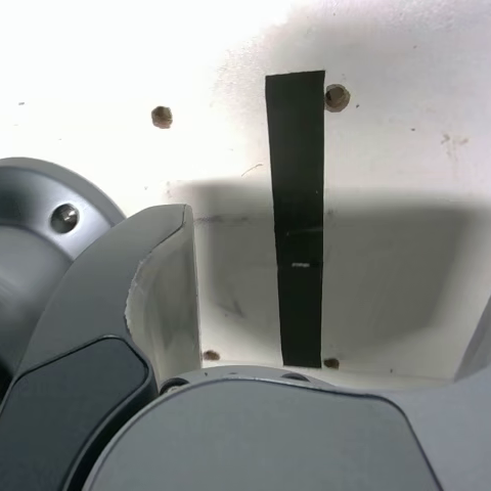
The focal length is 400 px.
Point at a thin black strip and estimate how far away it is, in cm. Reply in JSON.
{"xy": [293, 94], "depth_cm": 14.0}
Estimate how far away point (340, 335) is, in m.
0.196
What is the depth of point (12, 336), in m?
0.143
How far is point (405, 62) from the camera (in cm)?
12.7
